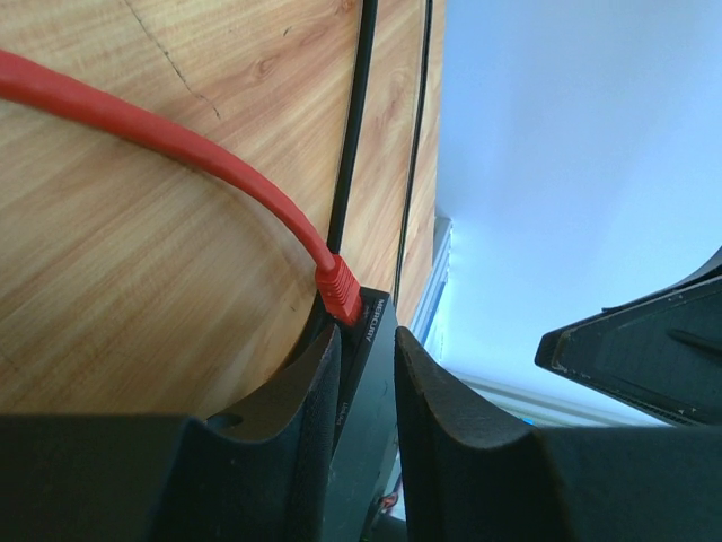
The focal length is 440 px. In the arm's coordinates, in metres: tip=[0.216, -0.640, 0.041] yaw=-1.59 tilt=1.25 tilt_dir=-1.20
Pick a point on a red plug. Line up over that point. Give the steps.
Red plug: at (340, 288)
Spot straight below the gripper: (293, 318)
Offset right in the picture: about 0.004 m
Offset up in the picture: about 0.014 m
Picture right, in the arm's axes = (cos(yaw), sin(yaw)) = (cos(-1.59), sin(-1.59)) = (-0.019, -1.000)
Picture up, in the arm's axes = (-sin(yaw), cos(yaw)) = (1.000, -0.019)
Move = offset right * picture right + offset up * picture up = 0.004 * (-0.019, -1.000) + 0.014 * (1.000, -0.019) = (0.014, -0.004) m
Goal = tip + move = (0.216, -0.640) + (0.014, -0.004) = (0.230, -0.644) m
Length of the move = sqrt(0.014^2 + (-0.004)^2) = 0.015 m
Lined up before the move (within 0.02 m)? 0.015 < 0.02, so yes
